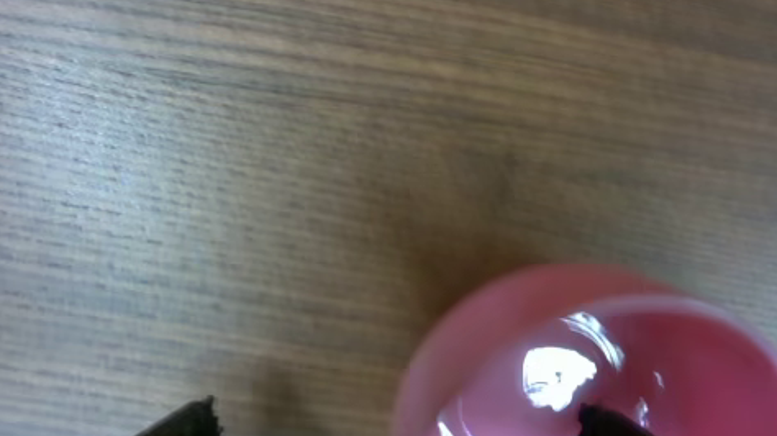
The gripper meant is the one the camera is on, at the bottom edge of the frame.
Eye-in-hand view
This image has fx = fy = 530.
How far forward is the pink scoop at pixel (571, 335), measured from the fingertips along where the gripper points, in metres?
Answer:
0.023 m.
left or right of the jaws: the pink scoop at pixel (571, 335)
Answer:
Right.
